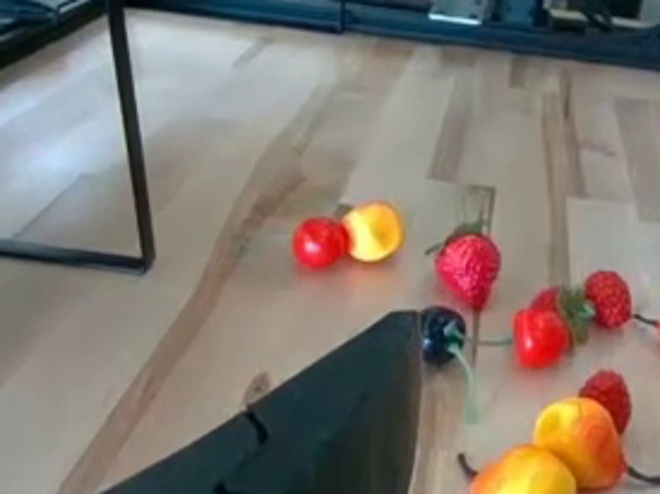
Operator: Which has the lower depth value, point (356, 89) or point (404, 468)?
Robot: point (404, 468)
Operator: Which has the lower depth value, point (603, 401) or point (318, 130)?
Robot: point (603, 401)
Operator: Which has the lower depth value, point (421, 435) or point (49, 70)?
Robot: point (421, 435)
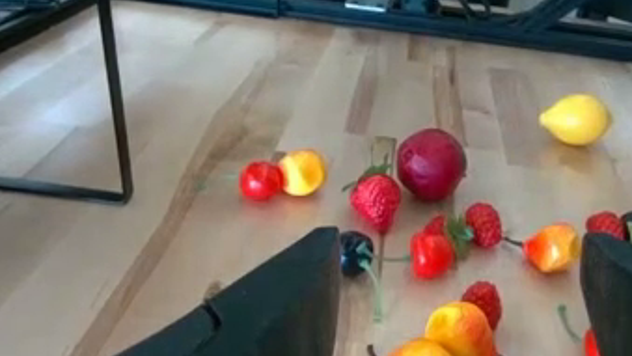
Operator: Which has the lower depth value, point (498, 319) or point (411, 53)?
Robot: point (498, 319)
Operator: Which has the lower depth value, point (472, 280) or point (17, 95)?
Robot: point (472, 280)
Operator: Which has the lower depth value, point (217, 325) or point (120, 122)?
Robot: point (217, 325)
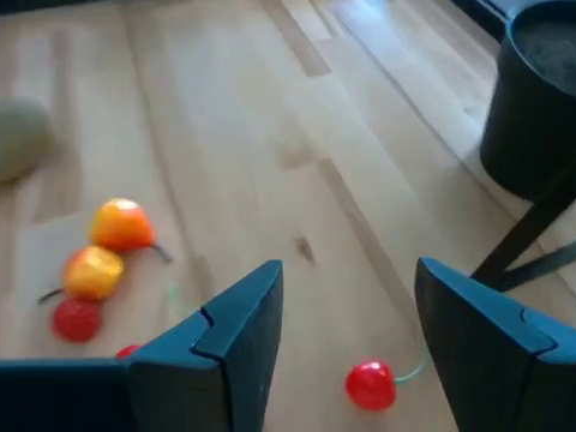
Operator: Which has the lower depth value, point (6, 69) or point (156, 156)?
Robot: point (156, 156)
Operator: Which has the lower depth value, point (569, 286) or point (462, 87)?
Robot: point (569, 286)
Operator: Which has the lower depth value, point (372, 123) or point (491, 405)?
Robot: point (491, 405)
